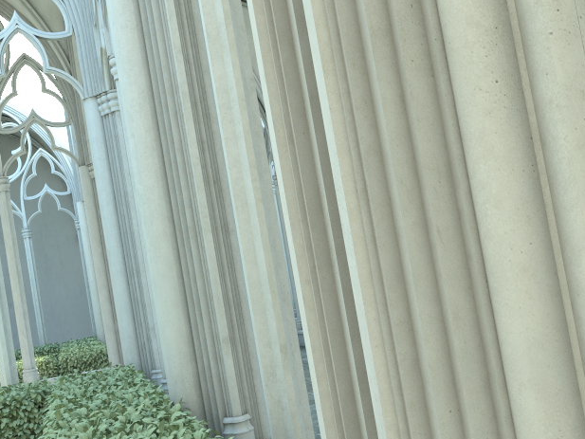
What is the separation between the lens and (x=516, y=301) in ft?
4.85

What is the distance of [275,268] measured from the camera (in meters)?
3.76

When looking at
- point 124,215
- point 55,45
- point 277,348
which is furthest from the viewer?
point 55,45

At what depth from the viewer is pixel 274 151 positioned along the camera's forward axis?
6.73 feet

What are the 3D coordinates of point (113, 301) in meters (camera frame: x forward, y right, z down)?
(14.08, -3.04, 1.40)

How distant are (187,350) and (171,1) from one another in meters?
2.17

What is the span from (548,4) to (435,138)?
29 cm

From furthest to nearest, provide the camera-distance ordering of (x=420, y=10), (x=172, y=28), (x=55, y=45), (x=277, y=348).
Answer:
(x=55, y=45) > (x=172, y=28) > (x=277, y=348) > (x=420, y=10)

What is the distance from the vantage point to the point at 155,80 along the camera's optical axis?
5.31 meters

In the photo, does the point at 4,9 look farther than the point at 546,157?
Yes

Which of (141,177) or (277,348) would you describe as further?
(141,177)

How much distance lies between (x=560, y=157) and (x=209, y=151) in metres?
3.99

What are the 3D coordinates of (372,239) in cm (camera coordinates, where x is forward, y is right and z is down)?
(160, 15, 4)

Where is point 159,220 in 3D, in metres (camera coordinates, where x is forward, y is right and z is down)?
(5.26, -0.84, 0.01)

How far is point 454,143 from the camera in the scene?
154 centimetres

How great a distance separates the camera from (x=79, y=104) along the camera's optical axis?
14.2 meters

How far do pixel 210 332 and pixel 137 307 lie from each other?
4659 mm

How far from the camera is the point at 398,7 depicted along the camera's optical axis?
1575 mm

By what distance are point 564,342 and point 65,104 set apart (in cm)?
1385

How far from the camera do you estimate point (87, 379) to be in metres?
8.17

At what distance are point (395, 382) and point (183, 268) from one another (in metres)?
3.74

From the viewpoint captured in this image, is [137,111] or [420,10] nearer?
[420,10]

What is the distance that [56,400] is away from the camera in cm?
630
